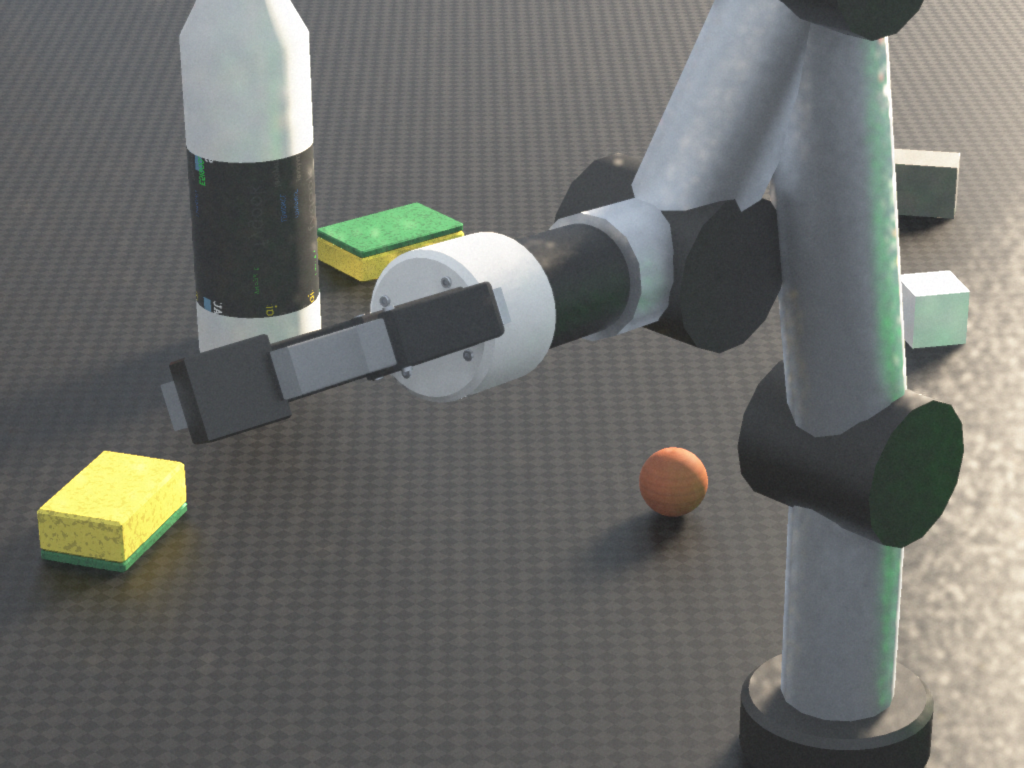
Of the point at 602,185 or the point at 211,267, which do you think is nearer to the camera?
the point at 602,185

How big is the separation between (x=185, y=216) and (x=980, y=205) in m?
0.656

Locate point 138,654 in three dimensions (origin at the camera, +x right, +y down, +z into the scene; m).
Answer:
(-0.210, 0.152, 1.399)

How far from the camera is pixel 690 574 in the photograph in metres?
1.480

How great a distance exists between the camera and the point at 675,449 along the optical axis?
60.54 inches

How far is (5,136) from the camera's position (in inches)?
87.87

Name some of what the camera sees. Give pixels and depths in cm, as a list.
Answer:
- cube [228,390]: 91.0 cm
- block [934,309]: 177.5 cm

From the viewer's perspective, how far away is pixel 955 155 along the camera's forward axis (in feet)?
6.669

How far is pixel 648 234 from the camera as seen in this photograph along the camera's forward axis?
111.4 centimetres

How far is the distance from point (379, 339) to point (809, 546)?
1.216ft

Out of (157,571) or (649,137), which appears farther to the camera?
(649,137)

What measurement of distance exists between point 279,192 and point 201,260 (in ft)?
0.263

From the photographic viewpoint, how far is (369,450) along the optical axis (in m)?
1.637

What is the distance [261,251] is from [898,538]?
64.7 centimetres

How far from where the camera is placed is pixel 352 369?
0.928m

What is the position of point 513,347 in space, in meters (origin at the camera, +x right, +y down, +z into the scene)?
(0.001, -0.015, 1.021)

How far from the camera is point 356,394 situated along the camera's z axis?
171.8 centimetres

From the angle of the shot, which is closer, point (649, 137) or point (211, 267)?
point (211, 267)
